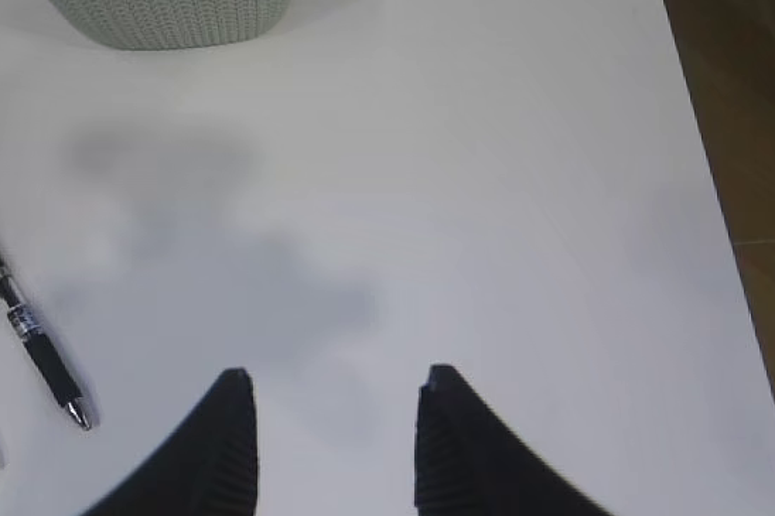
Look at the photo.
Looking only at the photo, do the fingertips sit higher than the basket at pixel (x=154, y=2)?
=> No
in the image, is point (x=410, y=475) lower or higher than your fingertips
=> Lower
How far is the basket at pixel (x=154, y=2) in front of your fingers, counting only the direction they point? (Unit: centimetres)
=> 27.3 cm
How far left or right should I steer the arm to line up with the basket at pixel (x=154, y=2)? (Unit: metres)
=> Left by 0.085 m
